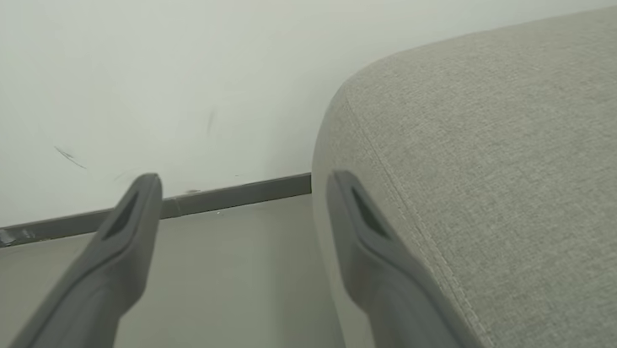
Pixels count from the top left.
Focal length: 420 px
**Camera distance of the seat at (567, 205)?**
~23.6 cm

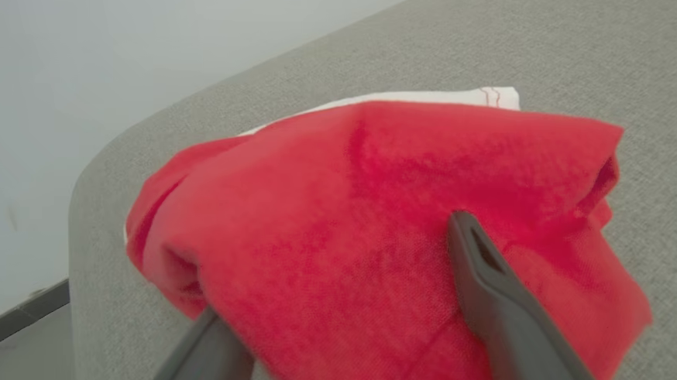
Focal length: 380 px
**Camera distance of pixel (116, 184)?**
~29.2 cm

